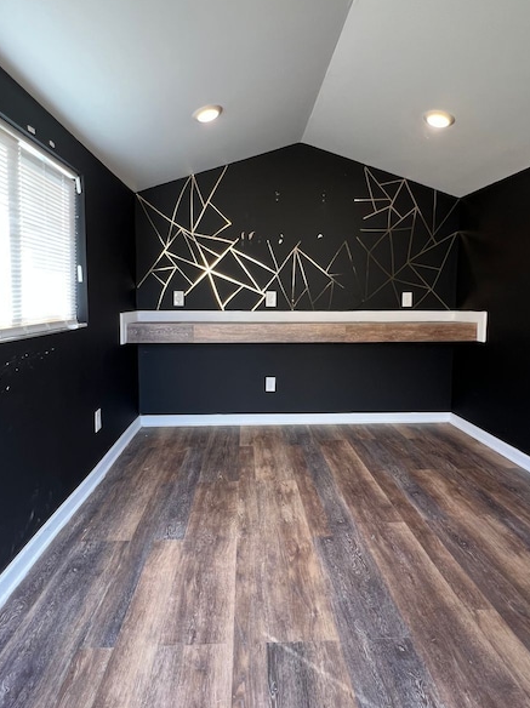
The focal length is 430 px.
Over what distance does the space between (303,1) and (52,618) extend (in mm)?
2560

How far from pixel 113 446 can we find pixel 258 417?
129 centimetres

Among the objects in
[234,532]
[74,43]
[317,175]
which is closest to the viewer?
[74,43]

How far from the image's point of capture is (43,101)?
6.17ft

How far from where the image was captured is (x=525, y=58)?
1851 millimetres

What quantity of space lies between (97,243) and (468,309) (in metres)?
2.99

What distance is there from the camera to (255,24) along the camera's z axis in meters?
1.77

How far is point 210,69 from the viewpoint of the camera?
2.00 meters

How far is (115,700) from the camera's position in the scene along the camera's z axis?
4.27ft

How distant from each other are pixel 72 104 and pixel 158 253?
1706 mm

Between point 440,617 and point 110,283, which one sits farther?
point 110,283

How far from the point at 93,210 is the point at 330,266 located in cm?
198

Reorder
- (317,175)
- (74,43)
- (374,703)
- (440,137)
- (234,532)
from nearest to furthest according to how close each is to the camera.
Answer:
(374,703) < (74,43) < (234,532) < (440,137) < (317,175)

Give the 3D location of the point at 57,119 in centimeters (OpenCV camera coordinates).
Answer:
(-102, -117, 207)

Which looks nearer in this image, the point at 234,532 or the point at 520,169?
the point at 234,532

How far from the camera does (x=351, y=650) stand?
148 centimetres

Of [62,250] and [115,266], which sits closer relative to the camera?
[62,250]

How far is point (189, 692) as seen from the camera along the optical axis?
4.34 ft

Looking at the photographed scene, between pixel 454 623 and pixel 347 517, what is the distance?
77cm

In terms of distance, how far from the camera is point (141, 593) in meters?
1.74

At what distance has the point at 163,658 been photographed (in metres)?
1.44

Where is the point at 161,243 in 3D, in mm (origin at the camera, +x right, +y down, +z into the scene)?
(-874, -958, 3629)

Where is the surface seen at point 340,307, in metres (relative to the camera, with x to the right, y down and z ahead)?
(0.66, -0.43, 3.82)
